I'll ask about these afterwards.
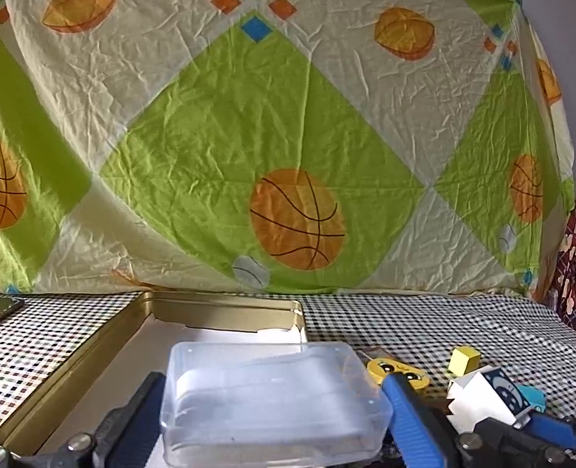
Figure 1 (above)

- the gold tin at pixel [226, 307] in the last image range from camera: 37.8 centimetres
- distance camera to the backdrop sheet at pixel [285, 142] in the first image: 47.0 centimetres
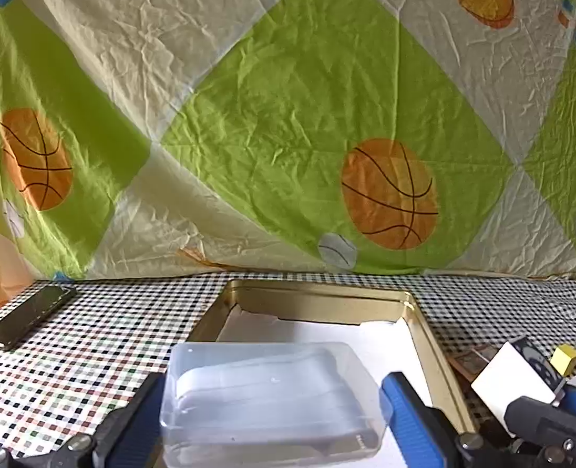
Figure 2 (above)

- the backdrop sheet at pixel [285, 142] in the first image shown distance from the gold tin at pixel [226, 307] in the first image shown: 25.5 centimetres
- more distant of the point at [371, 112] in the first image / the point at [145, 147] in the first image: the point at [371, 112] in the first image
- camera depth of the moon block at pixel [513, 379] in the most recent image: 11.0 centimetres
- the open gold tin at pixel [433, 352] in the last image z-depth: 22.7 centimetres
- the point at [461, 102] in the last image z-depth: 39.9 centimetres
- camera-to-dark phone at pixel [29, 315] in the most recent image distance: 31.1 centimetres
